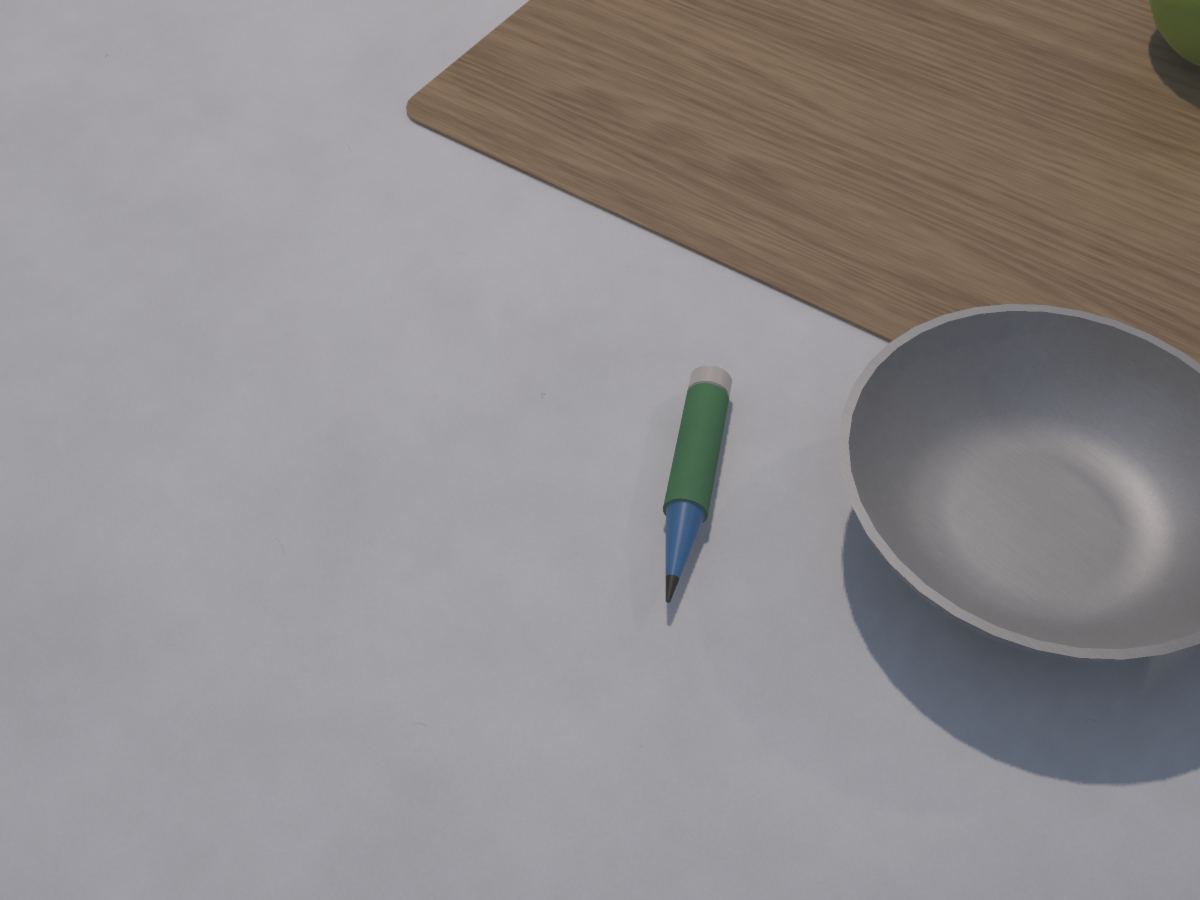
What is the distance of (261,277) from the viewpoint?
0.48 m

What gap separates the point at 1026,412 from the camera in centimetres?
42.6

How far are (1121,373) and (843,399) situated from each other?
0.09 m

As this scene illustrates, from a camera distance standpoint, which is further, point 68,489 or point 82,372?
point 82,372

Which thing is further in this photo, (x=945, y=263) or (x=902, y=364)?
(x=945, y=263)

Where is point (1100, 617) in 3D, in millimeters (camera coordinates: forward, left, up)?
(381, -144, -48)

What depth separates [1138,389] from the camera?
416 millimetres

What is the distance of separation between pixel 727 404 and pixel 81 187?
266 mm

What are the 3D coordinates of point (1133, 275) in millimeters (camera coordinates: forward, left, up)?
(474, -191, 63)

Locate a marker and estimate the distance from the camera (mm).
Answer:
[694, 466], 407 mm

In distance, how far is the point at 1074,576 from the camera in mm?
392

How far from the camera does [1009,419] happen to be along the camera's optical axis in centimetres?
42.6

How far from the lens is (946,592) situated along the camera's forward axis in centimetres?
38.1

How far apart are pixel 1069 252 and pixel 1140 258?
25 mm

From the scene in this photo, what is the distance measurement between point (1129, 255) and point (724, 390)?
0.17m

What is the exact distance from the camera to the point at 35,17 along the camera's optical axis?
0.57 m

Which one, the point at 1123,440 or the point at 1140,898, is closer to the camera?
the point at 1140,898

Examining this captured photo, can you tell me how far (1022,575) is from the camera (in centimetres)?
39.2
